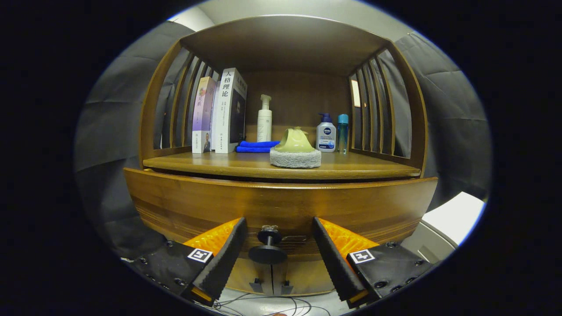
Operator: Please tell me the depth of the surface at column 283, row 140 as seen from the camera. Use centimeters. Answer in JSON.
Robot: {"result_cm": 21.0}
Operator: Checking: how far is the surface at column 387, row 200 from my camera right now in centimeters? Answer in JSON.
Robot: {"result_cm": 14.2}
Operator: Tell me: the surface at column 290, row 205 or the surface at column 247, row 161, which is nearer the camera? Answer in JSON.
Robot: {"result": "surface at column 290, row 205"}
